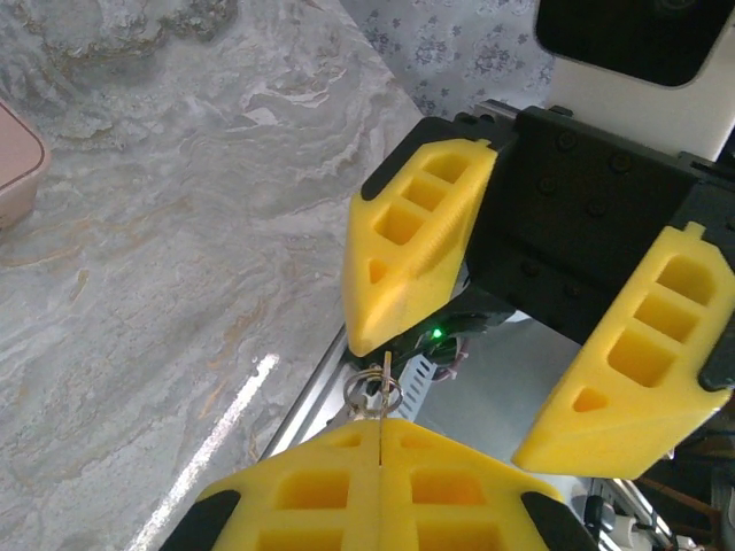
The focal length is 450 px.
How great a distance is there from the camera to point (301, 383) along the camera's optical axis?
421 mm

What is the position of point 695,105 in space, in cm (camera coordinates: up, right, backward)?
(4.4, 8.3, -11.5)

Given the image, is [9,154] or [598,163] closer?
[598,163]

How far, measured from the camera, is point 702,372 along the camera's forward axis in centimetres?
8.6

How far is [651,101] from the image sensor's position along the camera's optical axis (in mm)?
121

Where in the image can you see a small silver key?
[381, 385]

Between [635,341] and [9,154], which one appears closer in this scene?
[635,341]

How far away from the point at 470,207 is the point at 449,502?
0.258 ft

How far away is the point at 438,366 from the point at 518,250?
0.410 metres

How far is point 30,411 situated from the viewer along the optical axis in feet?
0.950

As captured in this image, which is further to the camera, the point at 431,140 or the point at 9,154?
the point at 9,154

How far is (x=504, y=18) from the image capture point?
55.6cm

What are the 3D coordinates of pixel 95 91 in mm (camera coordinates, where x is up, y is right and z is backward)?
(149, -223, -358)

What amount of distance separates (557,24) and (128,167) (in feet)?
1.136

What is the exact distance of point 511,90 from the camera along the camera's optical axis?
24.02 inches

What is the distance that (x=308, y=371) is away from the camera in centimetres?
42.8

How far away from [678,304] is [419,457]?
2.58 inches

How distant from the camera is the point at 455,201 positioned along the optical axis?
117 millimetres
